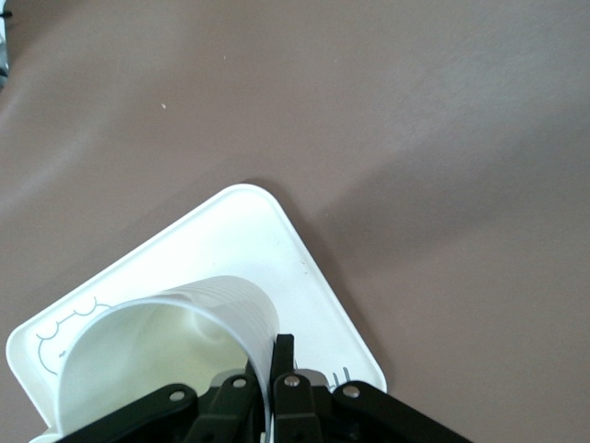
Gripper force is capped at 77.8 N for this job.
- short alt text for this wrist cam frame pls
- Black gripper holding a white cup over a white tray
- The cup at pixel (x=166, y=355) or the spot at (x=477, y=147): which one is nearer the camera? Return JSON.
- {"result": "cup at pixel (x=166, y=355)"}
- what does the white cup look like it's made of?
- Probably plastic
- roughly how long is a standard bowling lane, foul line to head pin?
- About 60 feet (18.3 m)
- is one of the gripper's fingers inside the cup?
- Yes, one of the black fingers reaches into the cup.
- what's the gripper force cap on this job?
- It's capped at 77.8 N.
